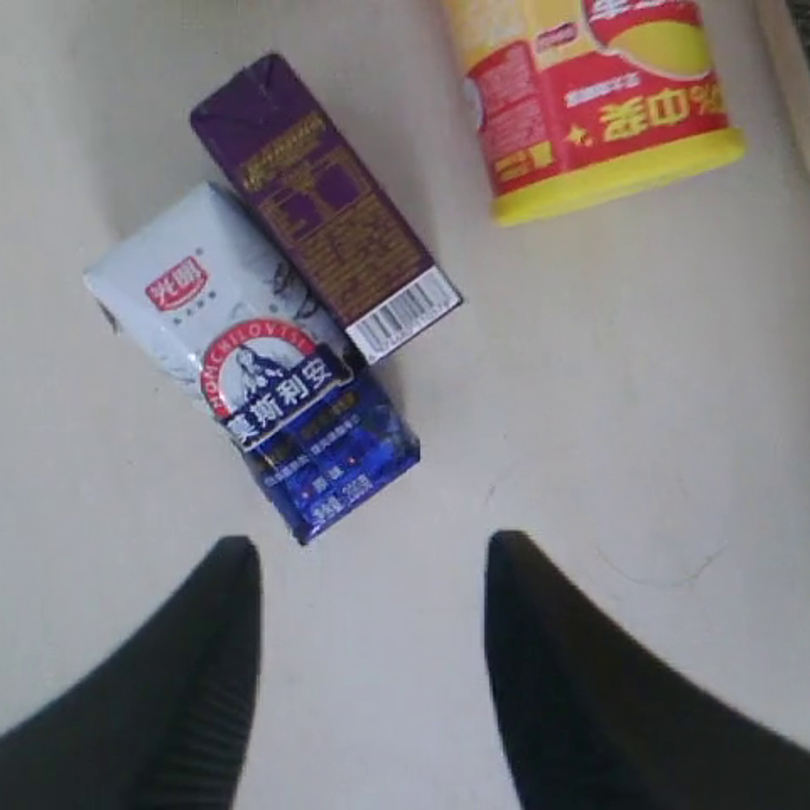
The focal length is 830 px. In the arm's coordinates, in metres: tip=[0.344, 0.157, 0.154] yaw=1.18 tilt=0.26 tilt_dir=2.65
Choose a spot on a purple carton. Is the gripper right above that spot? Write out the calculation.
Purple carton: at (321, 203)
Going straight down, the gripper lands at: (357, 443)
Error right in the image ≈ -0.011 m
Error up in the image ≈ 0.066 m
Image right, in the arm's axes = (cos(yaw), sin(yaw)) = (cos(1.18), sin(1.18)) = (0.381, 0.925)
Image up, in the arm's axes = (-sin(yaw), cos(yaw)) = (-0.925, 0.381)
Move = error right × image right + error up × image up = -0.011 × (0.381, 0.925) + 0.066 × (-0.925, 0.381) = (-0.065, 0.015) m
Goal = tip + move = (0.344, 0.157) + (-0.065, 0.015) = (0.279, 0.172) m
Length of the move = √((-0.065)² + 0.015²) = 0.067 m
Lined up (within 0.02 m)? 0.067 ≥ 0.02, so no
